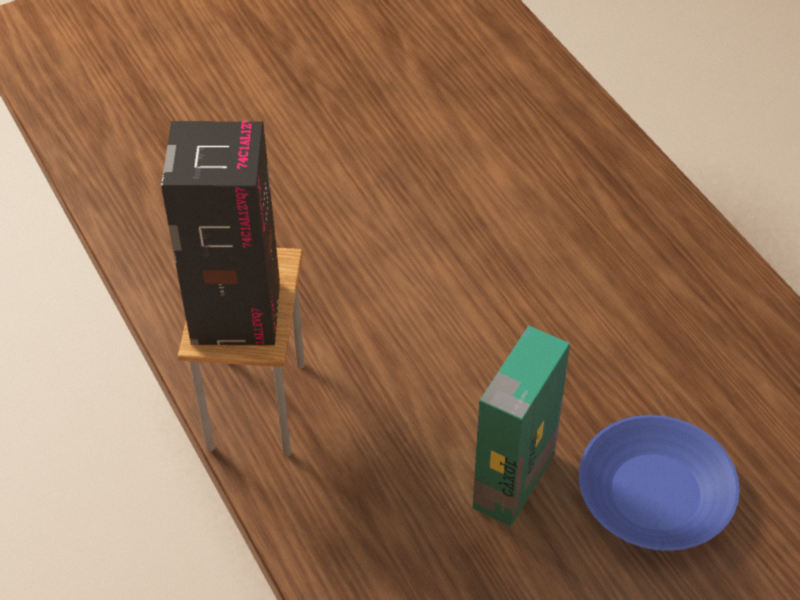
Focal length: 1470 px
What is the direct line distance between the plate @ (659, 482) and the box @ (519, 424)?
0.22 m
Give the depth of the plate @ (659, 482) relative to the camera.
1.37 m
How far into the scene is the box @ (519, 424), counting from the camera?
1.22 m
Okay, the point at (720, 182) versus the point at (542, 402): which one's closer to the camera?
the point at (542, 402)
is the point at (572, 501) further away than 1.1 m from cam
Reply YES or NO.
YES
